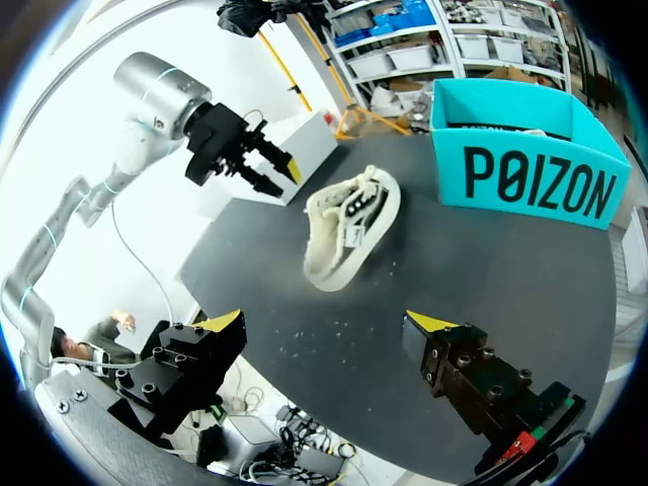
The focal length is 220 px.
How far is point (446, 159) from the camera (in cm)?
27.0
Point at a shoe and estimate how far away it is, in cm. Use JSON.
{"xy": [354, 212], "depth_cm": 32.9}
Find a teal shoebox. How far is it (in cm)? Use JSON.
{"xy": [498, 181], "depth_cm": 23.9}
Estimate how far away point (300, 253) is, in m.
0.445
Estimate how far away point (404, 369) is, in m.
0.229
